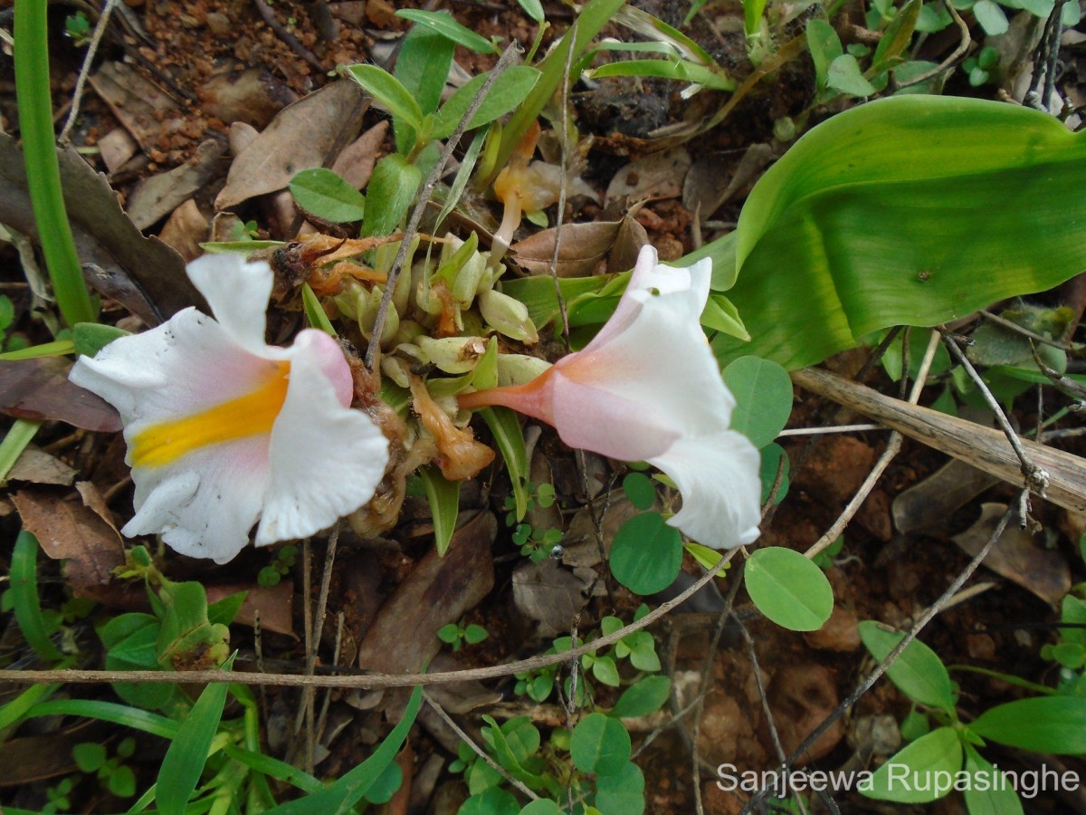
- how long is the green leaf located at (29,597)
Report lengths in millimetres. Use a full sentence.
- In the real world, the longest dimension of the green leaf located at (29,597) is about 27 mm.
